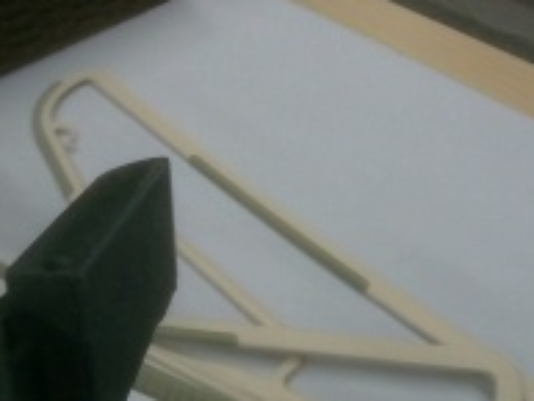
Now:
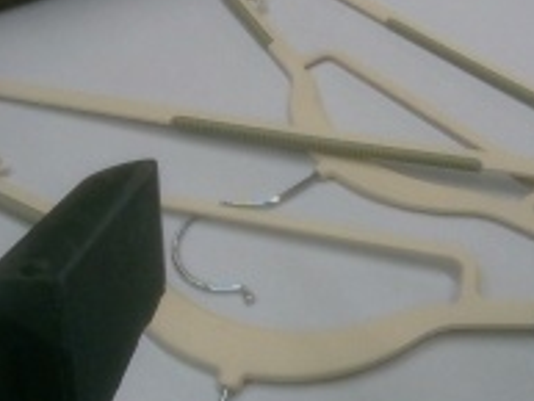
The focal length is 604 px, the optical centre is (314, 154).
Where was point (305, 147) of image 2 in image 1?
hidden
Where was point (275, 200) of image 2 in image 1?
hidden
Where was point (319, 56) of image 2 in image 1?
hidden
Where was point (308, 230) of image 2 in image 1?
out of view
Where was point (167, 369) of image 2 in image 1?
out of view
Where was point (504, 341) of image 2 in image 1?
out of view
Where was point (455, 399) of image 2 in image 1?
out of view
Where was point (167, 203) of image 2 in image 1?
out of view
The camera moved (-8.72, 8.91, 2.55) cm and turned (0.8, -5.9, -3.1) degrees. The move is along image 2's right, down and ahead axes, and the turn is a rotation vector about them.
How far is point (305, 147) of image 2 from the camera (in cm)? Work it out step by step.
In image 1: hidden, so can't triangulate
Depth ≈ 29.2 cm
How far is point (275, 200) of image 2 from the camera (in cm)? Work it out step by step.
In image 1: hidden, so can't triangulate
Depth ≈ 26.8 cm
